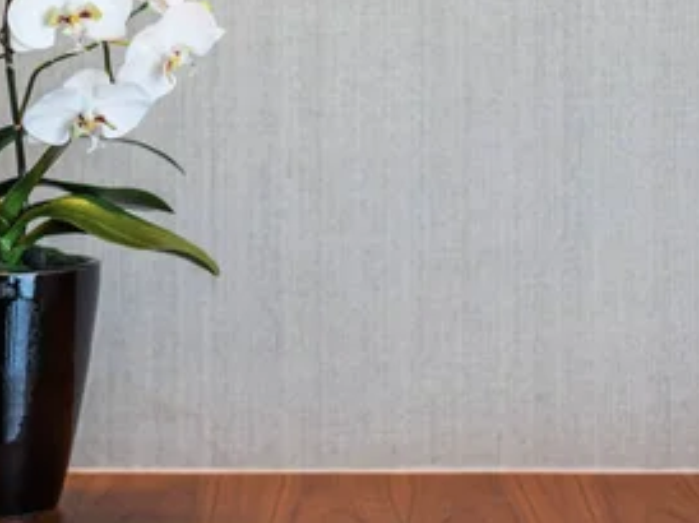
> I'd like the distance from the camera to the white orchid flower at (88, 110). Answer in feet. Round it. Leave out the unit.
6
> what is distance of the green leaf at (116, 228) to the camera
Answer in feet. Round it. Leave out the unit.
6
